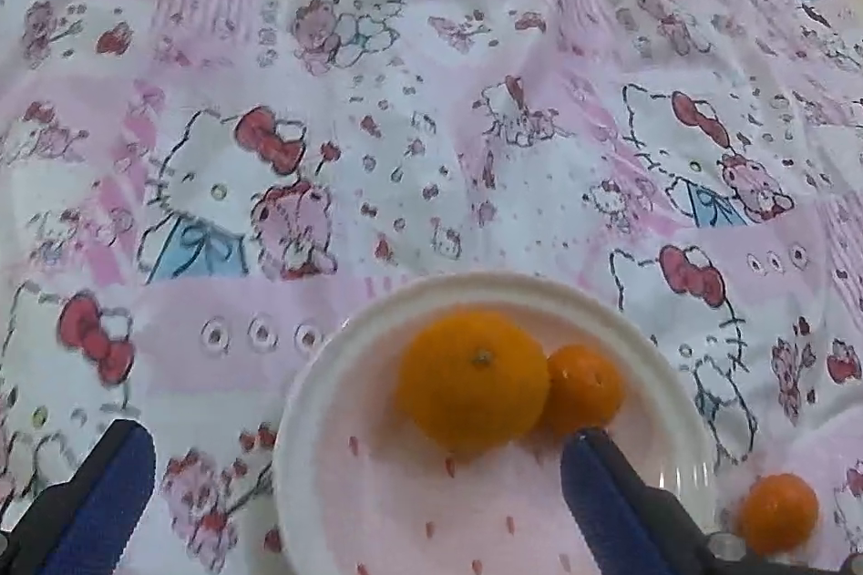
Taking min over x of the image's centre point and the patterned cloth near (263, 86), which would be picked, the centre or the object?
The object.
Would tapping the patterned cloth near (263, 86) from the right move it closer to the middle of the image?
No.
